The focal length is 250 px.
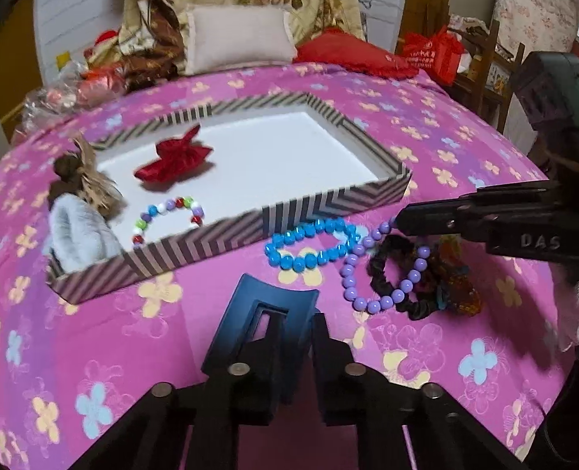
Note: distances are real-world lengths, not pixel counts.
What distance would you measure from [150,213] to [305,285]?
0.504 feet

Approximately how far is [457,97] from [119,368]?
1.489 meters

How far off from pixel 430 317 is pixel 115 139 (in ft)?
1.342

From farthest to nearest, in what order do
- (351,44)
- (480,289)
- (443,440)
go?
(351,44), (480,289), (443,440)

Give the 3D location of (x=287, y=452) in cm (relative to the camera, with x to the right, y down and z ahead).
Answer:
(-0.3, 12.3, 10.5)

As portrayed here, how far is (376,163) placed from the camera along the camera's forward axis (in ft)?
0.853

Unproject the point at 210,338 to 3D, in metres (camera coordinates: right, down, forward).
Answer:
(-0.052, 0.066, 0.149)

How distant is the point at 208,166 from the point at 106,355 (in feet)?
0.692

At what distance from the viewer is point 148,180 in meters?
0.222

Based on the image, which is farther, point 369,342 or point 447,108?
point 447,108

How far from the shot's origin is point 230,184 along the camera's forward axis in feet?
0.803

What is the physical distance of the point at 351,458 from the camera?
101 millimetres

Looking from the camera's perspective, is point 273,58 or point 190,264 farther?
point 273,58

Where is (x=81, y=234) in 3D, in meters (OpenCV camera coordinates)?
(-0.158, -0.005, 0.145)

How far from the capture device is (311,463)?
0.100 meters

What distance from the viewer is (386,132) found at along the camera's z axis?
354 mm

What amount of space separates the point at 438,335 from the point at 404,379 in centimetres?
4.5

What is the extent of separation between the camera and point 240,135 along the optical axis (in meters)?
0.309

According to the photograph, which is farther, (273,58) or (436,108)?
(273,58)

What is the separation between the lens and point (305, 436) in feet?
0.366

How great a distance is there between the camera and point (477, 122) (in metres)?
0.521

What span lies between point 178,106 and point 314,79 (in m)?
0.316

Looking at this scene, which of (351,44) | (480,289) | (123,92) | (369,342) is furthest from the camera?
(351,44)
